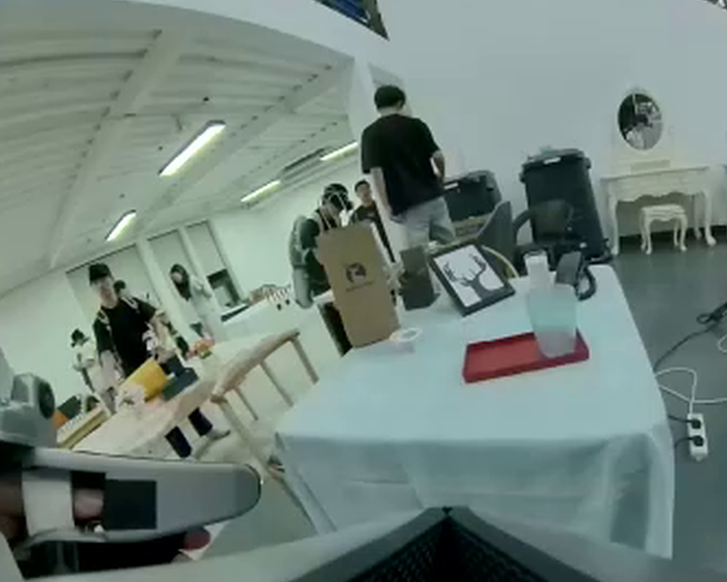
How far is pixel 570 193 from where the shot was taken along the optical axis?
89.77 inches

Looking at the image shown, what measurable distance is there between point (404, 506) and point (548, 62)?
3694mm

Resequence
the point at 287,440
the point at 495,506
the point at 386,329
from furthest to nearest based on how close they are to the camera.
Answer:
the point at 386,329 > the point at 287,440 > the point at 495,506

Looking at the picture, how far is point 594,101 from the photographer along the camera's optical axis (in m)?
2.458

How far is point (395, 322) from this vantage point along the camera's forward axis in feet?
2.582

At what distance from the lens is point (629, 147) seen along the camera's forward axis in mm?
2380

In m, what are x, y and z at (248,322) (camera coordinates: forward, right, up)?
(3.786, -1.291, -0.329)

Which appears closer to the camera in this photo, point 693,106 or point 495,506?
point 495,506

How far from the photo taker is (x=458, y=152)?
3.243 m

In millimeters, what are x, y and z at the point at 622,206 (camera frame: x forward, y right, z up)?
(2452, 2307, 892)

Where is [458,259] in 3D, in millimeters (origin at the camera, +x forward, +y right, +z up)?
(833, 240, 86)

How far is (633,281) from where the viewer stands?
187.0cm

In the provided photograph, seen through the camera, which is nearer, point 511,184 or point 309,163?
point 511,184

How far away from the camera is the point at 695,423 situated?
0.685 m

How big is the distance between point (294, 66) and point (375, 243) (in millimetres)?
3198

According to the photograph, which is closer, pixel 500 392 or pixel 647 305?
pixel 500 392

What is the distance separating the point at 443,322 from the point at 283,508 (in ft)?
4.086

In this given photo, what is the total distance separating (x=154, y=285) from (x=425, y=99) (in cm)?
443.9

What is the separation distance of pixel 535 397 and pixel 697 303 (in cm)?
194.6

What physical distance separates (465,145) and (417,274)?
2.829 m

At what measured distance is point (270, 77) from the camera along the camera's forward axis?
3.149 m

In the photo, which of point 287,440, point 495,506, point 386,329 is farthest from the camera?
point 386,329

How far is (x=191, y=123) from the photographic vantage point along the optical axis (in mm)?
3394
